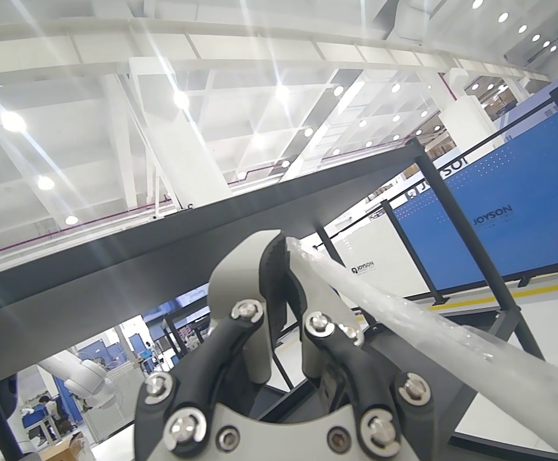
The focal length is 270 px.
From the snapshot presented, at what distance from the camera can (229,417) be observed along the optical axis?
61mm

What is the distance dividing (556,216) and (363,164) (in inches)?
83.90

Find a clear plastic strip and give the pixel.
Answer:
(420,320)

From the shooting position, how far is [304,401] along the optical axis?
21.37 inches

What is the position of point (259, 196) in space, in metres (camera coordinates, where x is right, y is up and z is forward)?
(-0.021, 0.037, 0.294)

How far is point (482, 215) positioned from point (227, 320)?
2511 millimetres

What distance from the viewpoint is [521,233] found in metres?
1.828

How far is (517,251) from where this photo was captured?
1.877 metres

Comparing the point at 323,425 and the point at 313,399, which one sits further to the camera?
the point at 313,399

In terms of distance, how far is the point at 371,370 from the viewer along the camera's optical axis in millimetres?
69

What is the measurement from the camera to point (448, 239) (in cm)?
226.0

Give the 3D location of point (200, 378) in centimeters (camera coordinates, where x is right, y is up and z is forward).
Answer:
(-2.2, -4.1, 6.9)

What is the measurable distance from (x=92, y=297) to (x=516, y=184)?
2.434 metres

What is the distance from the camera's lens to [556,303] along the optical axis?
4.868ft

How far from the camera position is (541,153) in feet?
5.309

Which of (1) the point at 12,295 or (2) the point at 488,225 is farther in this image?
(2) the point at 488,225

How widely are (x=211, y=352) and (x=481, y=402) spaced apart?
5.240 ft

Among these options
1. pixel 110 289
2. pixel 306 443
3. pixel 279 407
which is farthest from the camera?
pixel 279 407
